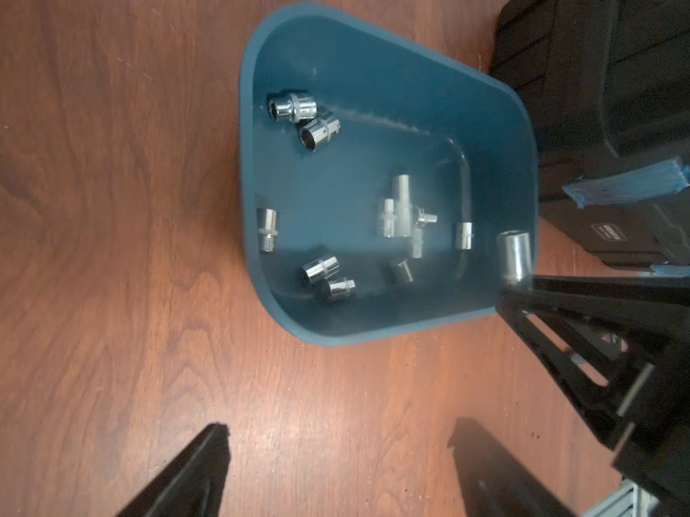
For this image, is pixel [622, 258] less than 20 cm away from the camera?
No
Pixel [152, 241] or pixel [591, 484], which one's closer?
Pixel [152, 241]
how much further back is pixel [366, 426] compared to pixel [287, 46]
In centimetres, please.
Approx. 8.4 cm
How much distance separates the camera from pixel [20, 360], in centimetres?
Approx. 14.3 cm
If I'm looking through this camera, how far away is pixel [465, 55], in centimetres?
Approx. 30.2 cm
